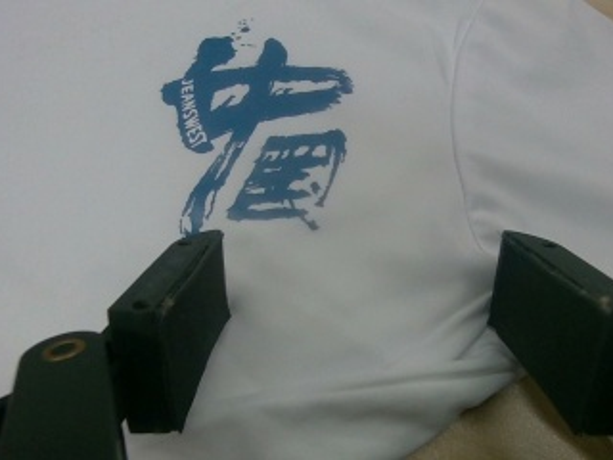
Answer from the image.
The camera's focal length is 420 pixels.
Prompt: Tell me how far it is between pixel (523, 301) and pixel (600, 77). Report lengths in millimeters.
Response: Approx. 111mm.

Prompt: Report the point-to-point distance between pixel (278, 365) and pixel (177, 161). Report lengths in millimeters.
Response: Approx. 84mm.

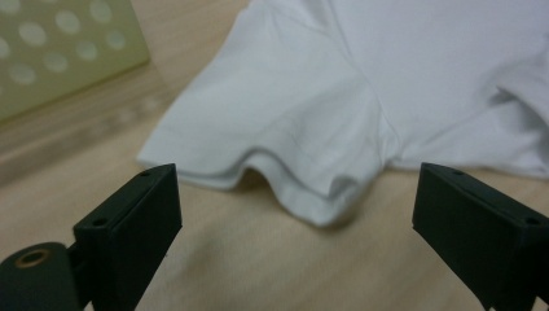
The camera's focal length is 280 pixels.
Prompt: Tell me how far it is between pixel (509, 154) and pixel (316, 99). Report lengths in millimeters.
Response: Approx. 102mm.

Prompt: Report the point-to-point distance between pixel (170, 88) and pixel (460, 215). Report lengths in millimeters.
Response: Approx. 151mm.

